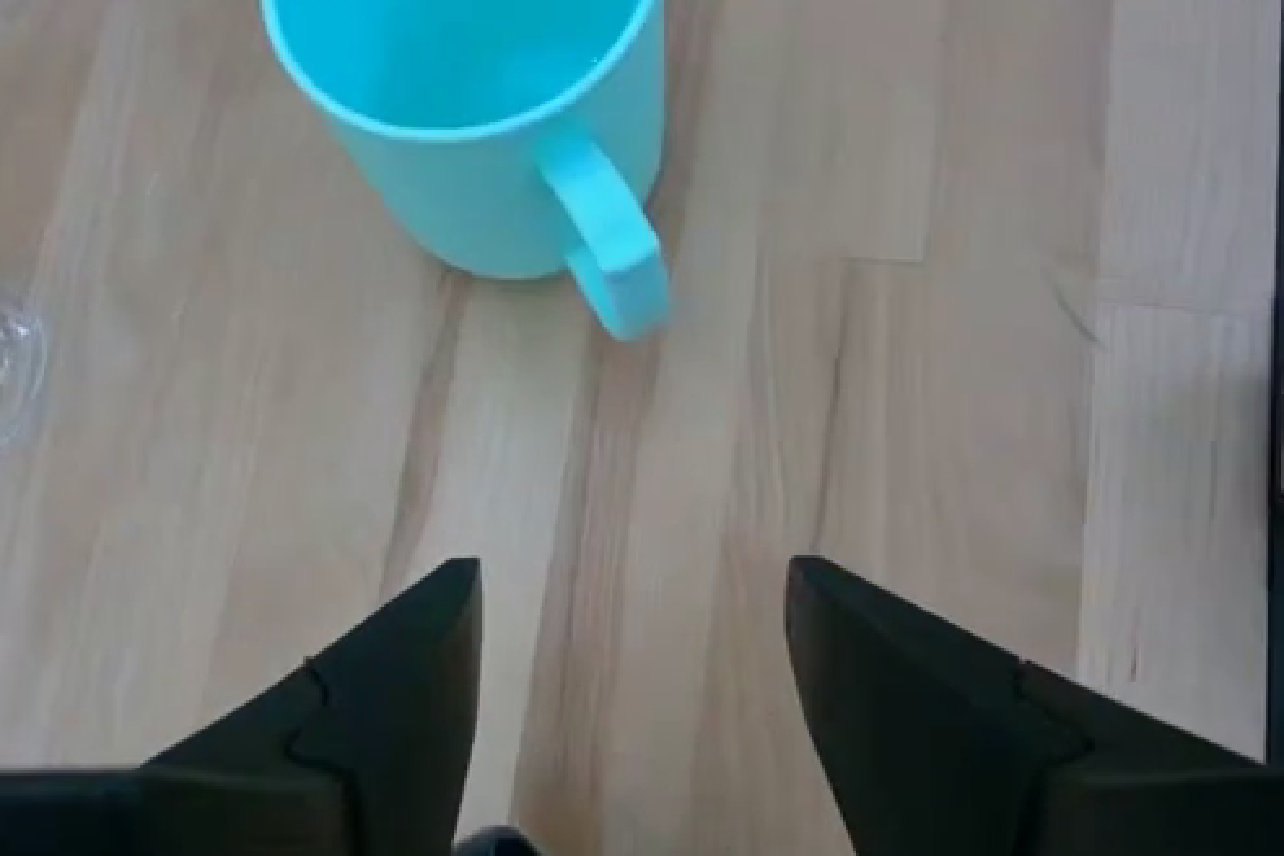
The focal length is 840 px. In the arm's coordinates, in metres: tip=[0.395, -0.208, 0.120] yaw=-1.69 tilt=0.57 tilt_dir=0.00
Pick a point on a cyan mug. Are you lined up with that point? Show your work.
Cyan mug: pixel (483, 81)
Spot straight below the gripper: (636, 622)
Error right in the picture: about -0.041 m
Error up in the picture: about 0.154 m
Picture right, in the arm's axes = (cos(yaw), sin(yaw)) = (cos(-1.69), sin(-1.69)) = (-0.119, -0.993)
Picture up, in the arm's axes = (-sin(yaw), cos(yaw)) = (0.993, -0.119)
Move = error right * picture right + error up * picture up = -0.041 * (-0.119, -0.993) + 0.154 * (0.993, -0.119) = (0.158, 0.022) m
Goal = tip + move = (0.395, -0.208) + (0.158, 0.022) = (0.553, -0.186) m
Distance to move = sqrt(0.158^2 + 0.022^2) = 0.160 m
Lined up (within 0.02 m)? 0.160 >= 0.02, so no
